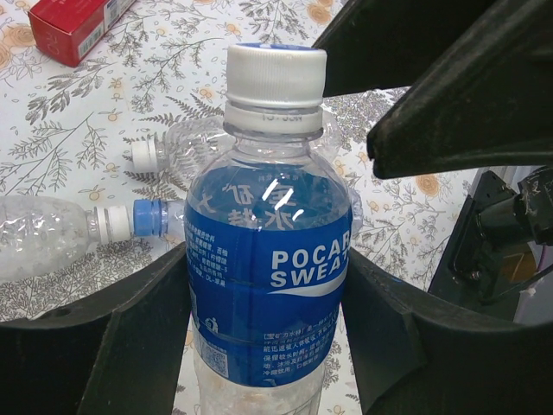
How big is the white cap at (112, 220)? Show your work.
Actual span ≈ 2.9 cm
Edge pixels: (110, 207), (116, 242)
Span in pixels = √((116 − 110)² + (242 − 207)²) = 36 px
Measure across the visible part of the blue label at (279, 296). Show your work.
Actual span ≈ 5.2 cm
Edge pixels: (191, 294), (340, 299)
Span in pixels = √((340 − 191)² + (299 − 294)²) = 149 px
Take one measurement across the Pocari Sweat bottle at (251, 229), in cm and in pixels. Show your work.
Actual span ≈ 5.5 cm
Edge pixels: (185, 229), (350, 229)
Span in pixels = 350 − 185 = 165 px
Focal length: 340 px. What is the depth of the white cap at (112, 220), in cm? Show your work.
Depth = focal length × actual span ÷ span in pixels = 340 × 2.9 ÷ 36 = 27.4 cm
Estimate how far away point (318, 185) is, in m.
0.11
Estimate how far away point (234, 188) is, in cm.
10.4
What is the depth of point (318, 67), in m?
0.09
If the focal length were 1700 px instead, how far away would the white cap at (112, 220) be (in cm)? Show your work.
Depth = focal length × actual span ÷ span in pixels = 1700 × 2.9 ÷ 36 = 136.9 cm
